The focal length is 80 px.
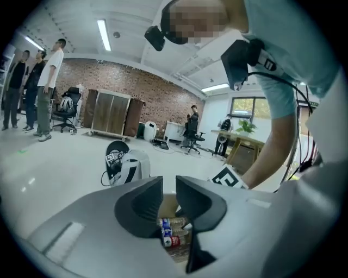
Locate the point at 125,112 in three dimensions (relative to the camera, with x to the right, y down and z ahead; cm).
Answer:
(-106.3, -57.7, 163.9)

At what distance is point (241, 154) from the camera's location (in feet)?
5.323

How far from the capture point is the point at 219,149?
2.863m

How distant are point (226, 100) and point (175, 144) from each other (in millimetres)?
3016

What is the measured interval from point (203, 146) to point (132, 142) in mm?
3236

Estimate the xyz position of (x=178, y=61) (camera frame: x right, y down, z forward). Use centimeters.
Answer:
(19.1, -267.4, 225.8)

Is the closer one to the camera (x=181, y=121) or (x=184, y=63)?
(x=184, y=63)

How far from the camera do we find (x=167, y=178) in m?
1.002

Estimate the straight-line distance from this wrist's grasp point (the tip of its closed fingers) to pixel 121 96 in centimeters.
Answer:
204.6

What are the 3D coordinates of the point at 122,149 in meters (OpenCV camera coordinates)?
(-0.494, 0.115, 0.739)

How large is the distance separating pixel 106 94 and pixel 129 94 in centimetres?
138.2

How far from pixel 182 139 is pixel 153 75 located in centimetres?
291.0

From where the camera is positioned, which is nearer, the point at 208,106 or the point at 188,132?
the point at 188,132

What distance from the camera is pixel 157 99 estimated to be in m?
3.090

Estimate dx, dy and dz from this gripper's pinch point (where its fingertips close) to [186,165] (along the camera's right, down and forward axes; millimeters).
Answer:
(257, 481, 1434)

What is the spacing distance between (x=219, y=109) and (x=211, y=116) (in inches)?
18.35

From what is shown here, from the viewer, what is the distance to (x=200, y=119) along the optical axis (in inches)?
169.98

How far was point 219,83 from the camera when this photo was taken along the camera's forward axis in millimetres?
2830

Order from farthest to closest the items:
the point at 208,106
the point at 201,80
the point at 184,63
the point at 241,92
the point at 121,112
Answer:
the point at 208,106, the point at 201,80, the point at 241,92, the point at 184,63, the point at 121,112

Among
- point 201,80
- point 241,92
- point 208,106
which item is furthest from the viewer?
point 208,106

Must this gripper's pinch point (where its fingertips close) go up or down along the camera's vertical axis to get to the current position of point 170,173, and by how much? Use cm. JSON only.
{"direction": "down", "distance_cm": 46.3}

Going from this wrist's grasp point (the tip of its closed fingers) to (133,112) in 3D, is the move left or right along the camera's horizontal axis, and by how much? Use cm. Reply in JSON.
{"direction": "left", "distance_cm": 90.6}

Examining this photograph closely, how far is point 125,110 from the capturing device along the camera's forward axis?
5.373 feet

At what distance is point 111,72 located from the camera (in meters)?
2.077

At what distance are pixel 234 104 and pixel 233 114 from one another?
44.8cm

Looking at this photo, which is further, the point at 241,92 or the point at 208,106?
the point at 208,106

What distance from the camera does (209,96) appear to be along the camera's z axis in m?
3.923
